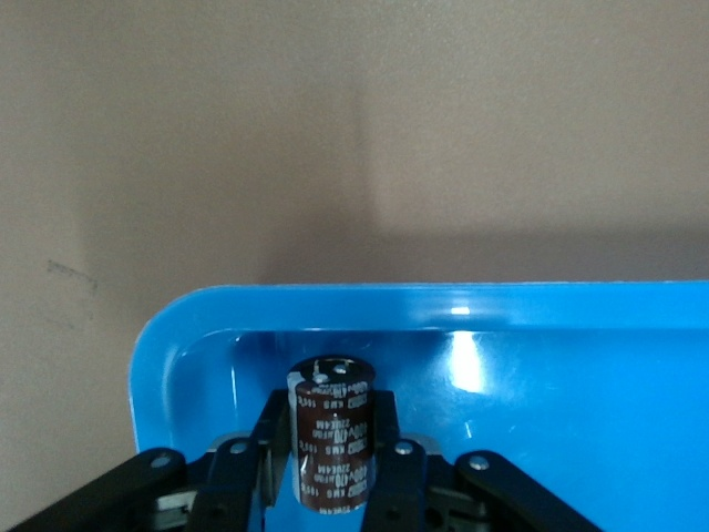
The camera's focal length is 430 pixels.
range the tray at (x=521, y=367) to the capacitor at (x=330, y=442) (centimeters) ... 7.5
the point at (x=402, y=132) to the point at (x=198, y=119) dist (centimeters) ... 7.1
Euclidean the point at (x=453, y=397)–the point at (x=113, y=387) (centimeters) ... 13.5
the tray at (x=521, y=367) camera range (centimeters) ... 16.0
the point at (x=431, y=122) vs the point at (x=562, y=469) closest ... point at (x=431, y=122)
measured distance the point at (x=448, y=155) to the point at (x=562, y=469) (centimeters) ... 12.9
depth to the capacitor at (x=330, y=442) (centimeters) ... 13.9
